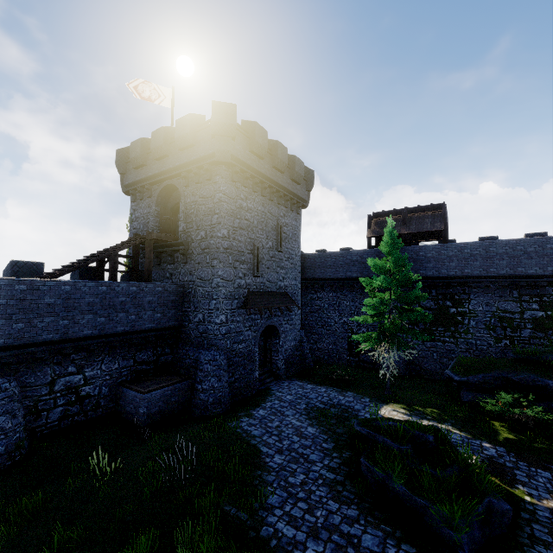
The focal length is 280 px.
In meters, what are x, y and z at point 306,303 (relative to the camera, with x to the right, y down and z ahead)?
(3.05, 2.79, 28.33)

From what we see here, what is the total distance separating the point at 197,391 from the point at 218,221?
9.43m

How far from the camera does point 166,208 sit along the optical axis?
19703 millimetres

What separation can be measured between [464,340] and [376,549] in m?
18.8

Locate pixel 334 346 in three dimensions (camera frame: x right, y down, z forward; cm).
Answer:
(558, 673, 2644)

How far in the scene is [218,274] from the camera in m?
15.9

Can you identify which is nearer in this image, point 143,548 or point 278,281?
point 143,548

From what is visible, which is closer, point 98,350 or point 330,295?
point 98,350

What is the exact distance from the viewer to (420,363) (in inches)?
884

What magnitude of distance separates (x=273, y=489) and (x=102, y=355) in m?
10.5

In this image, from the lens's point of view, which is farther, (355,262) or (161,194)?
(355,262)

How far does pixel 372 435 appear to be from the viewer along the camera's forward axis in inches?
375

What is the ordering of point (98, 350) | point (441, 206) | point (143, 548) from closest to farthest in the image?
point (143, 548), point (98, 350), point (441, 206)

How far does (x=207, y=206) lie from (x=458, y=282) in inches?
762

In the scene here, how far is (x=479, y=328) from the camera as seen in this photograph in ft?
67.2

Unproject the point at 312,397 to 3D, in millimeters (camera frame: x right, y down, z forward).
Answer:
(2150, 7227, 16578)

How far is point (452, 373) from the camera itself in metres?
17.0

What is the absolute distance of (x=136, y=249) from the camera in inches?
682

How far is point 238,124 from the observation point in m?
16.5

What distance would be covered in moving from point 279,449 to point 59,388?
32.9ft

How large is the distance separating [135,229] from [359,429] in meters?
19.5

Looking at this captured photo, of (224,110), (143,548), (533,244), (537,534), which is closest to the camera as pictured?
(143,548)

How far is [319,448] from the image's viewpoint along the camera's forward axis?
1122cm
